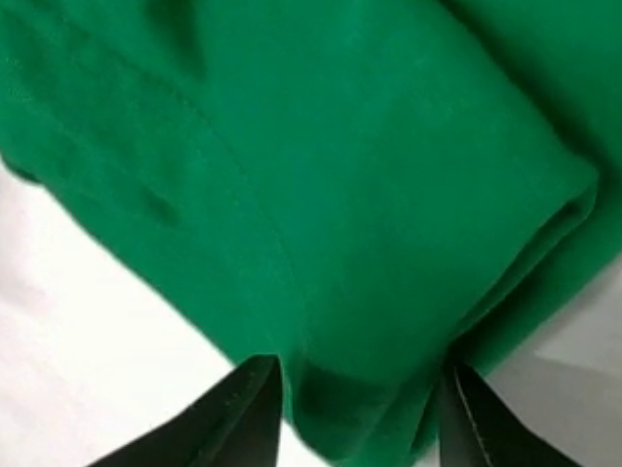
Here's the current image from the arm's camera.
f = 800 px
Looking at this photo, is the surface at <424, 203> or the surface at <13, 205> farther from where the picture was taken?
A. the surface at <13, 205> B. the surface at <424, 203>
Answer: A
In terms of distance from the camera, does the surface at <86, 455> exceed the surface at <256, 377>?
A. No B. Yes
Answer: B
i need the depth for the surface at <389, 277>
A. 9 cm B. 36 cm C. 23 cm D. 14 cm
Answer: D
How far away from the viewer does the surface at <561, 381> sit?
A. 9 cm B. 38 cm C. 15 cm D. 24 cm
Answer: C
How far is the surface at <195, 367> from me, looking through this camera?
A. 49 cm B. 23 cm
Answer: B
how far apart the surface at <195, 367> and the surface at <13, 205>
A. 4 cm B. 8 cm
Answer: B
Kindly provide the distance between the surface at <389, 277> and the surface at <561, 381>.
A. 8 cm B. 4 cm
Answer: B
